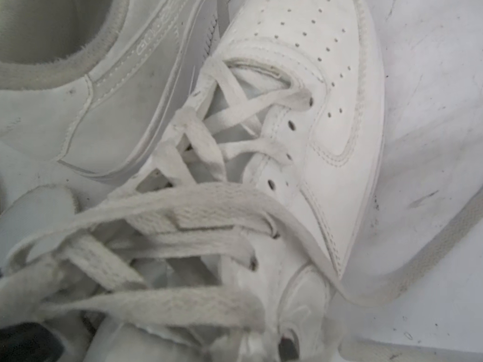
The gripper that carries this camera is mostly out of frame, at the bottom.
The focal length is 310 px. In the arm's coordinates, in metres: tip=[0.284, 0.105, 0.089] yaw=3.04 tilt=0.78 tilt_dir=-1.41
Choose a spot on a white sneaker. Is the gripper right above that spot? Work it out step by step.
White sneaker: pixel (73, 82)
Where the gripper would land: (301, 325)
Offset right in the image ≈ -0.078 m
Offset up in the image ≈ 0.093 m
Image right, in the arm's axes = (cos(yaw), sin(yaw)) = (cos(3.04), sin(3.04)) = (-0.995, 0.101)
Image up, in the arm's axes = (-sin(yaw), cos(yaw)) = (-0.101, -0.995)
Move = offset right × image right + offset up × image up = -0.078 × (-0.995, 0.101) + 0.093 × (-0.101, -0.995) = (0.068, -0.100) m
Goal = tip + move = (0.284, 0.105) + (0.068, -0.100) = (0.352, 0.005) m
Length of the move = √(0.068² + (-0.100)²) = 0.121 m
Lined up (within 0.02 m)? 0.121 ≥ 0.02, so no
